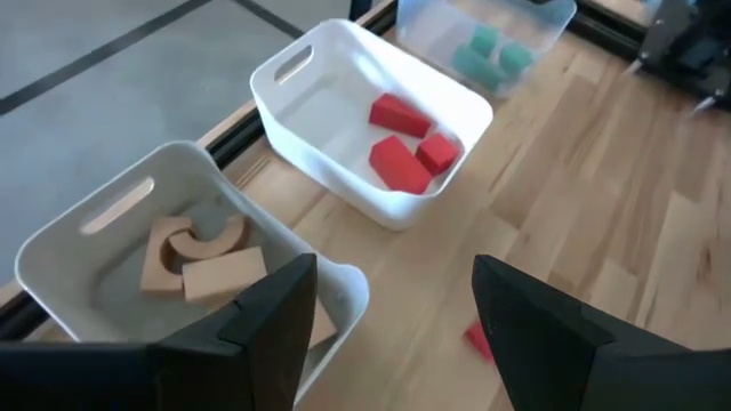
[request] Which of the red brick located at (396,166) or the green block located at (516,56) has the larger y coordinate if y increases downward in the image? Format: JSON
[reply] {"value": "the red brick"}
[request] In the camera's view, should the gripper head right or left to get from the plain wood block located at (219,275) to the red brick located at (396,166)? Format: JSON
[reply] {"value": "right"}
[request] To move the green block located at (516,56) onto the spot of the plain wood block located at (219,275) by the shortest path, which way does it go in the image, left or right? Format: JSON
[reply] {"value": "left"}
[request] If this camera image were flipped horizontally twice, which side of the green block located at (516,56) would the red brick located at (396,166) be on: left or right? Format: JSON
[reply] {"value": "left"}
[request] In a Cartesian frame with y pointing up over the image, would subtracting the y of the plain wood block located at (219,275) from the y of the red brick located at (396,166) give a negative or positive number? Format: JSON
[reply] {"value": "positive"}
